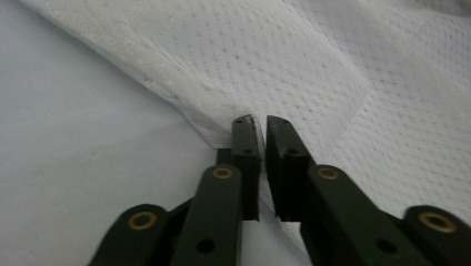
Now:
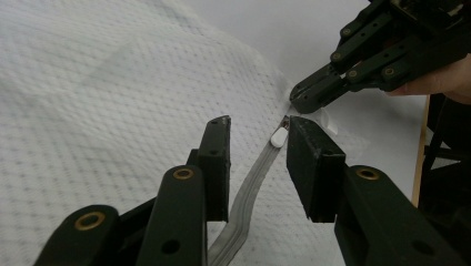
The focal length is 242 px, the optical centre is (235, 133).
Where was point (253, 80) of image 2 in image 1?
[438, 40]
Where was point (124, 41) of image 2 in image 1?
out of view
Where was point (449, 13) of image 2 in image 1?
out of view
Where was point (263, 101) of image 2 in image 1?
[443, 61]
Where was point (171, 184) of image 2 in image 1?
on the gripper
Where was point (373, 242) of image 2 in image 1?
on the gripper
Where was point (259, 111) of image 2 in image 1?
[438, 67]
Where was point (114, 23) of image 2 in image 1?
out of view
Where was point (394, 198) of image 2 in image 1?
on the gripper
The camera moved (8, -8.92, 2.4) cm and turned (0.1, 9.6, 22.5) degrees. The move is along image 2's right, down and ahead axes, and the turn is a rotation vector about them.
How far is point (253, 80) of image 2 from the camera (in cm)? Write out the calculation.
In image 1: (438, 40)
Lens distortion: small
Corrected for the turn = (438, 40) rotated by (-0.1, -9.6, -22.5) degrees = (334, -6)
Disparity in y = -6 − 80 = -86 px
Pixels from centre = -6 − 133 = -139 px
Depth = (focal length × move down − pixels from centre × move ahead) / disparity = (242 × (-8.92) − (-139) × 2.4) / (-86) = (-2158.64 − (-333.6)) / (-86) = -1825.04 / (-86) = 21.2 cm
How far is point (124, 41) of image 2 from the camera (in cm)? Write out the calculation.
In image 1: out of view, so can't triangulate
Depth by eye ≈ 17.5 cm
